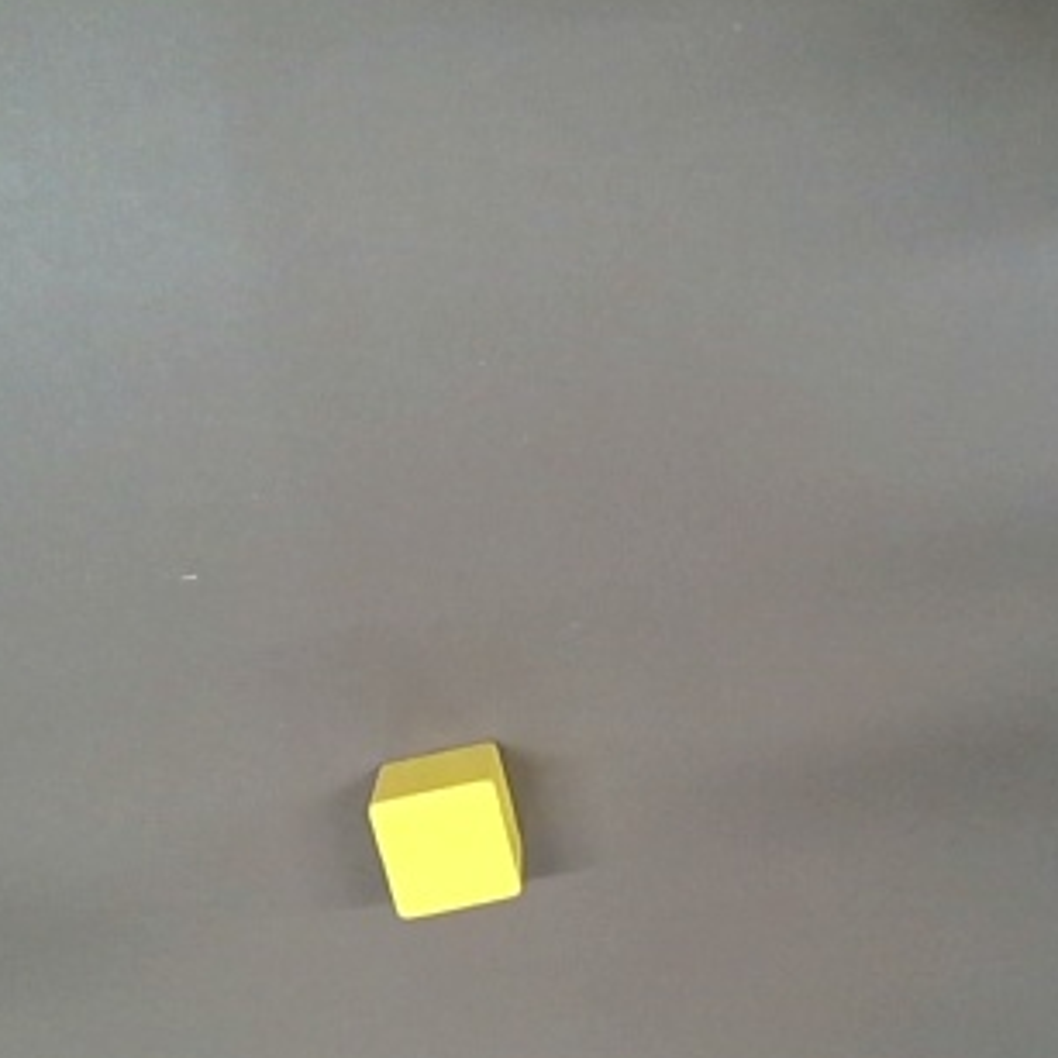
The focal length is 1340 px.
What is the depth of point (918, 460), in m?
0.52
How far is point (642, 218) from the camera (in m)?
0.49
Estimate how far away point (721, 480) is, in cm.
51.9
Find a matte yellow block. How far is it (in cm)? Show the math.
Location: (446, 828)
Edge pixels: (430, 756), (461, 908)
Apparent size = √((461 - 430)² + (908 - 756)²) = 155 px
Real size ≈ 6.2 cm
Distance = focal length × real size / apparent size = 1340 × 6.2 / 155 = 53.6 cm
